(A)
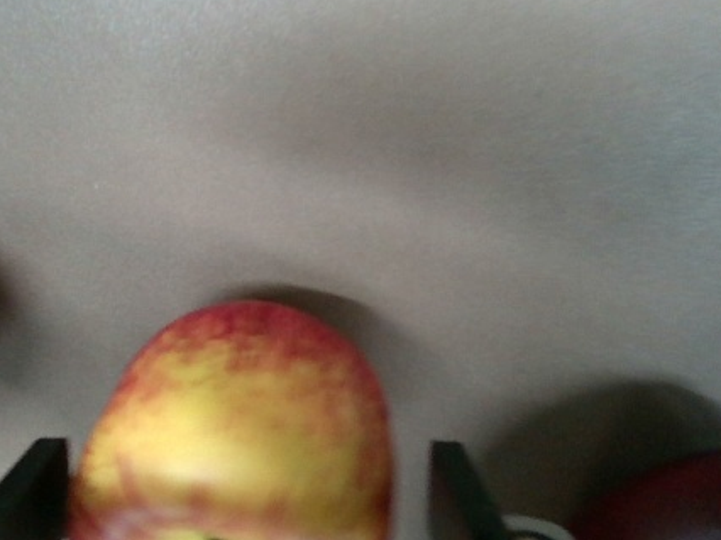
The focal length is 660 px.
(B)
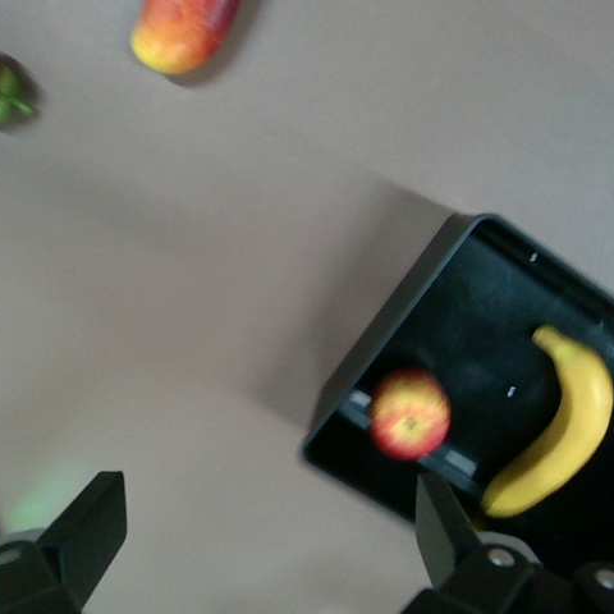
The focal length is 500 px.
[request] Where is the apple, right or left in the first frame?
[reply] left
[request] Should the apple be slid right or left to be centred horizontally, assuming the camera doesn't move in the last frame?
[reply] left
